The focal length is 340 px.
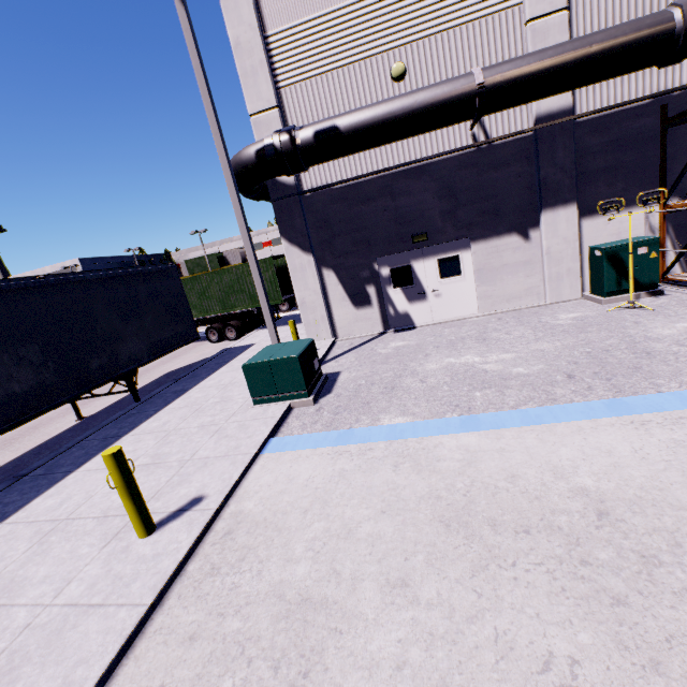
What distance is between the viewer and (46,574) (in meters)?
4.00

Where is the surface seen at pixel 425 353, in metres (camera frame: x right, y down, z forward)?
(2.14, 0.27, 8.95)

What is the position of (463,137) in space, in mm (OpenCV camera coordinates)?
(3512, -6031, 10078)

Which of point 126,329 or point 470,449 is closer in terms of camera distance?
point 470,449

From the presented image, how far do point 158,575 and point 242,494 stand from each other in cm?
136

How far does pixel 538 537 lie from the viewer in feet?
10.5

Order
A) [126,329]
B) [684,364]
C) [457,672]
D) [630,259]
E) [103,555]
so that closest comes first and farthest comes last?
[457,672] < [103,555] < [684,364] < [630,259] < [126,329]

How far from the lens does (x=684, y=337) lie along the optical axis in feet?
21.5

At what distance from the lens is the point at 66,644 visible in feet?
10.1

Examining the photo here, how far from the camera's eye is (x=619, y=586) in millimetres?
2643

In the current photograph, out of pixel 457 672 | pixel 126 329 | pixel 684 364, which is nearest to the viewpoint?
pixel 457 672

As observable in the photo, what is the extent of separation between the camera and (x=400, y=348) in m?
9.87

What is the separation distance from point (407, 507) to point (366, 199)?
31.5 ft

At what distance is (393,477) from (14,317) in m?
8.16

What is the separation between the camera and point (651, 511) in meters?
3.19

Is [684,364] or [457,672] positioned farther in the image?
[684,364]

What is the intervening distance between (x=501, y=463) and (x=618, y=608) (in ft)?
5.93

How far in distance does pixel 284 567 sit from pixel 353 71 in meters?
12.2

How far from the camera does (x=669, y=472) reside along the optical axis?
3.56m

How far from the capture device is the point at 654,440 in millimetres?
4055

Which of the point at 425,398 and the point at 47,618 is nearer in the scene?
the point at 47,618

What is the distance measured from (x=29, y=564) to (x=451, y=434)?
18.8ft

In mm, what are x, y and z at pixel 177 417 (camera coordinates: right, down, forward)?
(-3896, 1728, 8070)
